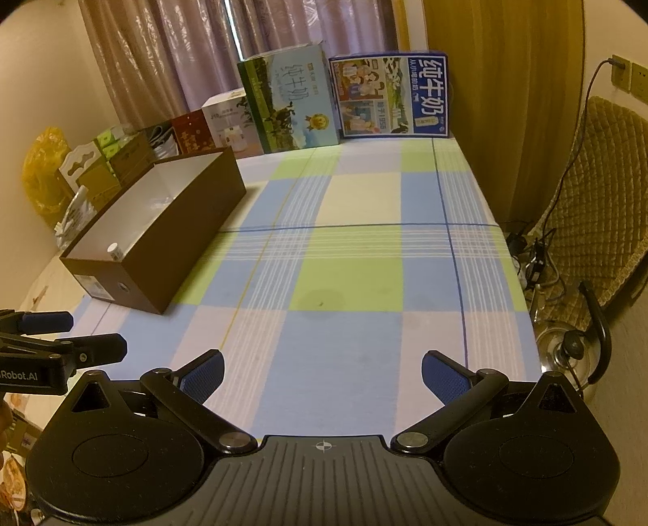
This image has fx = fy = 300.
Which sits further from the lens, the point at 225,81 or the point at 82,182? That would be the point at 225,81.
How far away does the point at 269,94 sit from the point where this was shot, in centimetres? The depth is 61.9 centimeters.
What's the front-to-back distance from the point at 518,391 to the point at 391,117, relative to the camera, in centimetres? 58.6 centimeters.
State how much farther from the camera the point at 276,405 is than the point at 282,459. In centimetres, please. Looks like 25.7 centimeters.
